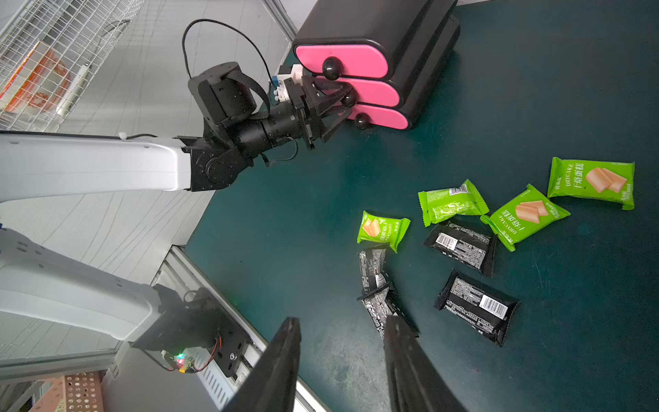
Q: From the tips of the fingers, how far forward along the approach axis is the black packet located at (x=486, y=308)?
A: Roughly 13.8 cm
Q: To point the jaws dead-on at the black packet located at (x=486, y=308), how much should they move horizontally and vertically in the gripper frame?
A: Right: 18.3 cm, down: 14.8 cm
